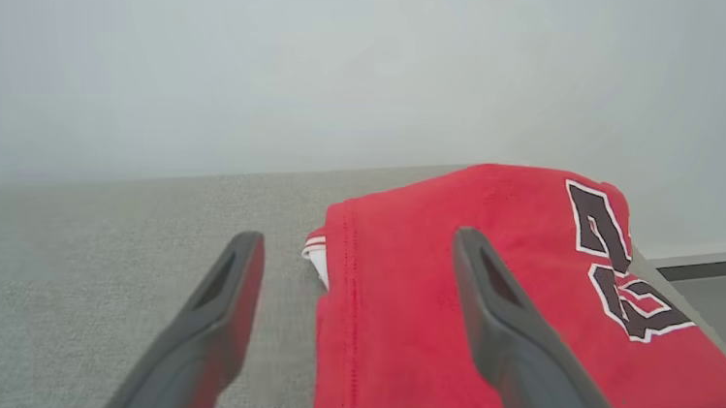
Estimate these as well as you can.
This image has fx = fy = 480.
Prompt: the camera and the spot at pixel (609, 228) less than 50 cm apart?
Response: Yes

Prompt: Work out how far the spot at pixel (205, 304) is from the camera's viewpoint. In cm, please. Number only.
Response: 8.4

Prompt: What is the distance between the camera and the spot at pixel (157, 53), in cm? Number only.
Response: 51.6

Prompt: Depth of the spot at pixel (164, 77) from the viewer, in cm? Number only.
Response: 52.8

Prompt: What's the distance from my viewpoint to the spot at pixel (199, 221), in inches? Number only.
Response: 14.6

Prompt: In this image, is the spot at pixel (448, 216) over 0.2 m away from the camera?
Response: Yes

